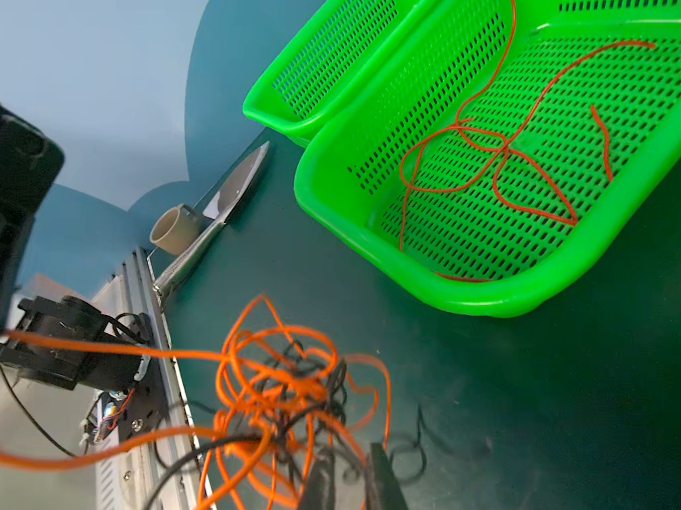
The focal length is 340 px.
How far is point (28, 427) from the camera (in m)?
0.574
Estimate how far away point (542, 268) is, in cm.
17.3
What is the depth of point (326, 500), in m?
0.074
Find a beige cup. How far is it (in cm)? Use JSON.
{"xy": [175, 231], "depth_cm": 54.6}
